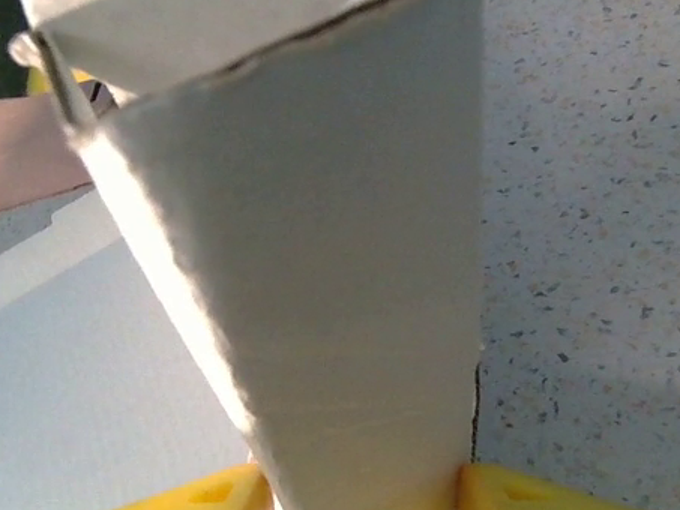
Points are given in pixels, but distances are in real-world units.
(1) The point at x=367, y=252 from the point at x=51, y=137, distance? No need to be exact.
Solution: distance from the point at x=367, y=252 to the point at x=51, y=137 is roughly 34 centimeters
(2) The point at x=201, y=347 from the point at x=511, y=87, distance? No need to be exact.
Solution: distance from the point at x=201, y=347 to the point at x=511, y=87 is roughly 18 centimeters
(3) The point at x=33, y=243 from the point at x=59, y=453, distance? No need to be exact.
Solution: distance from the point at x=33, y=243 to the point at x=59, y=453 is roughly 14 centimeters
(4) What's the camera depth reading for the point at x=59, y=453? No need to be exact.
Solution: The point at x=59, y=453 appears at a camera distance of 21 centimeters.
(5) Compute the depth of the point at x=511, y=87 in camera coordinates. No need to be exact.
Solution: The estimated depth of the point at x=511, y=87 from the camera is 21 centimeters.
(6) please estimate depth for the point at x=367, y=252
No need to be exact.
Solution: The camera depth at the point at x=367, y=252 is 6 centimeters.
